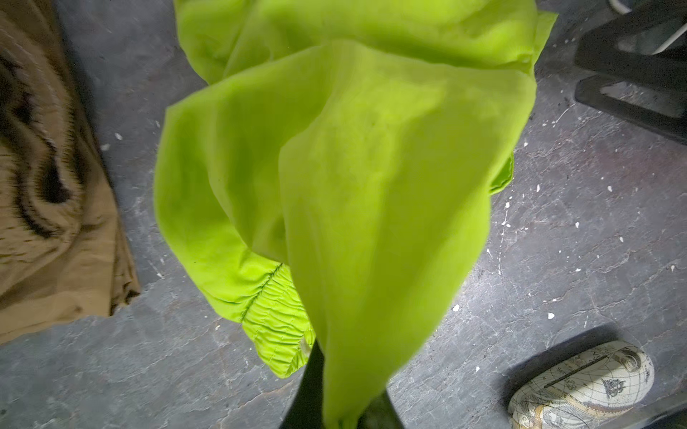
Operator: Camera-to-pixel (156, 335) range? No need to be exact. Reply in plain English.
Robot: Somewhere near 22 cm.
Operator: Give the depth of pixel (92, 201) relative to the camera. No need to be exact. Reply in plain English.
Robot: Depth: 20 cm.
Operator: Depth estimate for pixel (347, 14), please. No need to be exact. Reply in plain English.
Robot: 17 cm, roughly.
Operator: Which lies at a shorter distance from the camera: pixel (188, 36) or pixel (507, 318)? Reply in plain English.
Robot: The closer one is pixel (188, 36).
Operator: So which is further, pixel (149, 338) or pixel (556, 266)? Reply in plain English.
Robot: The farther one is pixel (556, 266).
